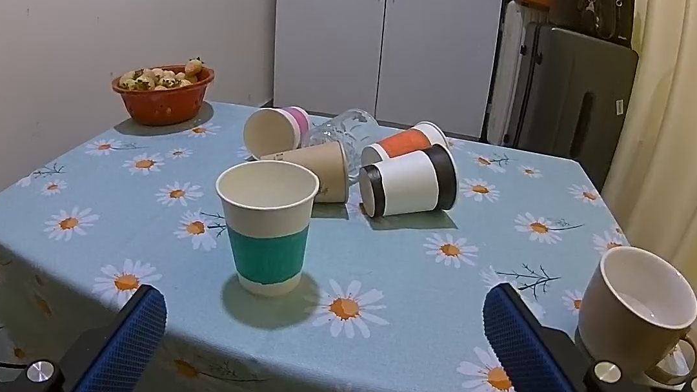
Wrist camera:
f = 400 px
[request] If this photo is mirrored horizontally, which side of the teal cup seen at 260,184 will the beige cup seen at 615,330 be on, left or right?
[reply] Left
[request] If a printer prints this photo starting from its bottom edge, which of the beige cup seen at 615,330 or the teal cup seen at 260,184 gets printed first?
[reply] The beige cup
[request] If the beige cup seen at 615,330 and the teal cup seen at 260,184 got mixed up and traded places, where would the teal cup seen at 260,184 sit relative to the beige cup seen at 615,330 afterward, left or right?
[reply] Right
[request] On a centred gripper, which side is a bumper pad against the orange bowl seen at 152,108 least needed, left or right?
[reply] Right
